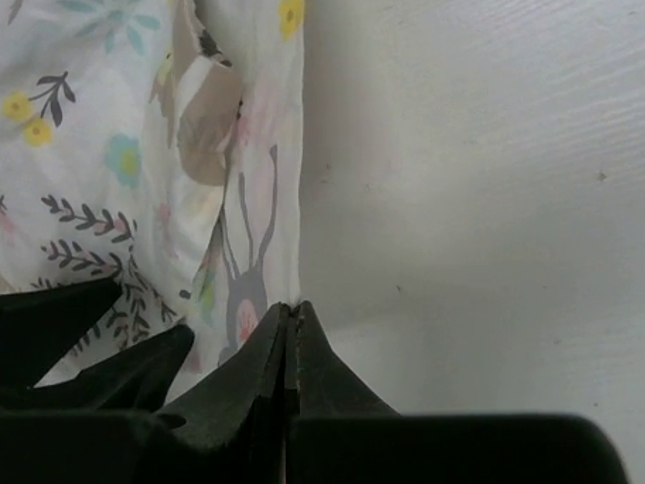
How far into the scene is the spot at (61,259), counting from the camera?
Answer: 28.8 centimeters.
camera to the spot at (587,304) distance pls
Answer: 20.2 centimeters.
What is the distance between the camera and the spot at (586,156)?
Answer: 18.9 centimeters.
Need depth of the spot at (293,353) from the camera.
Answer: 10.6 centimeters.
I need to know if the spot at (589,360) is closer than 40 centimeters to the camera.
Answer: Yes.
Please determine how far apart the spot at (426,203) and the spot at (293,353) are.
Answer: 12.1 centimeters.
